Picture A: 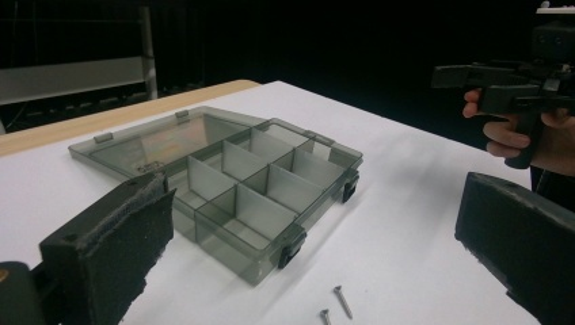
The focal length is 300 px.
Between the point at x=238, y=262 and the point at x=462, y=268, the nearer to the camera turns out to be the point at x=238, y=262.
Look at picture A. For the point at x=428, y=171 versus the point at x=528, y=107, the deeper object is the point at x=428, y=171.
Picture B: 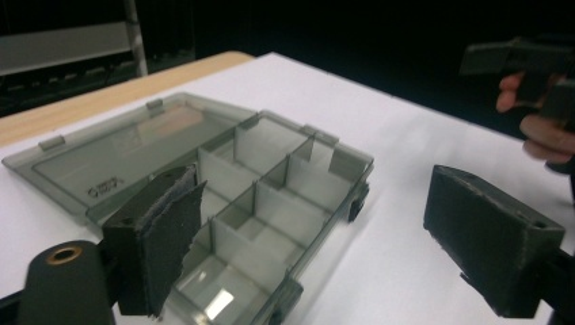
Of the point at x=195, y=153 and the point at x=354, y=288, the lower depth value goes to the point at x=354, y=288.
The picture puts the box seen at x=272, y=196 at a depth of 23.0 centimeters.
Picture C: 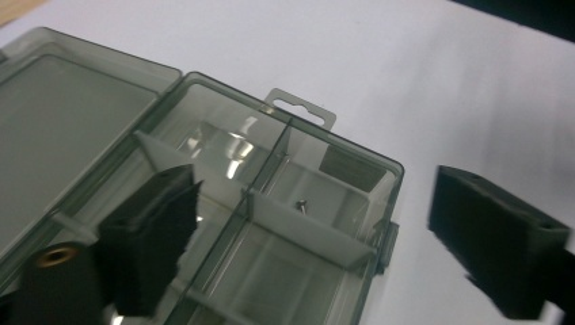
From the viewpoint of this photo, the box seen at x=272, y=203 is 13.7 centimeters away.
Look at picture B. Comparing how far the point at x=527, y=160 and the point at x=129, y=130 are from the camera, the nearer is the point at x=129, y=130.
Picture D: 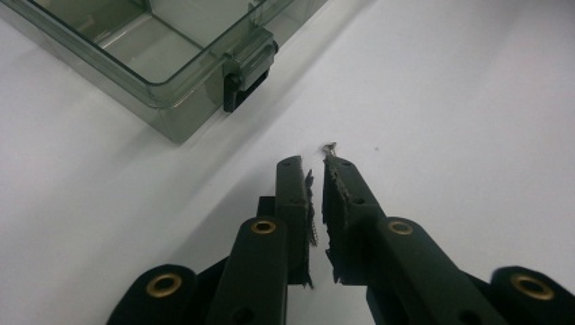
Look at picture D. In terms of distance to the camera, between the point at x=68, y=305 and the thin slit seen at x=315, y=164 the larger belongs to the thin slit seen at x=315, y=164.
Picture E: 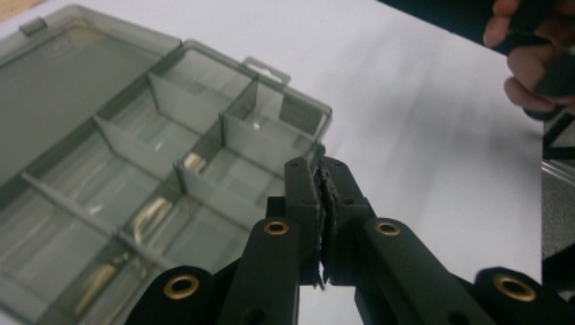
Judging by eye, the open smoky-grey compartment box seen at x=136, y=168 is 21.5 centimeters from the camera.
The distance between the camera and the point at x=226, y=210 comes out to 19.7 centimeters.
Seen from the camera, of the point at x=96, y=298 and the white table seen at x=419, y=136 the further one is the white table seen at x=419, y=136.
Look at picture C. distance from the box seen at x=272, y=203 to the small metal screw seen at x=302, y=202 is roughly 4.7 centimeters
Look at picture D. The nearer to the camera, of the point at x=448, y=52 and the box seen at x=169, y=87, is the box seen at x=169, y=87.
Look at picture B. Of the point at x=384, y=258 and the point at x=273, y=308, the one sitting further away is the point at x=384, y=258.
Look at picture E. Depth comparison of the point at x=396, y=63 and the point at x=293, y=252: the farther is the point at x=396, y=63.
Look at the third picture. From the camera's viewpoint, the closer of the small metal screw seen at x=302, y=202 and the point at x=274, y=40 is the small metal screw seen at x=302, y=202.
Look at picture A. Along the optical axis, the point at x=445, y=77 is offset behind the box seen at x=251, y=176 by 7.7 centimeters.
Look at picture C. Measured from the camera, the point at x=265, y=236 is 16.7 centimeters away.
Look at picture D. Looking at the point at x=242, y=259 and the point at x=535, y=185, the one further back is the point at x=535, y=185.
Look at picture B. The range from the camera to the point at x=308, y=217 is 21.8 centimeters.
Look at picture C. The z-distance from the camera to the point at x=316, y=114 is 17.2 centimeters.
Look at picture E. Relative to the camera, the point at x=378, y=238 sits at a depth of 6.6 centimeters.
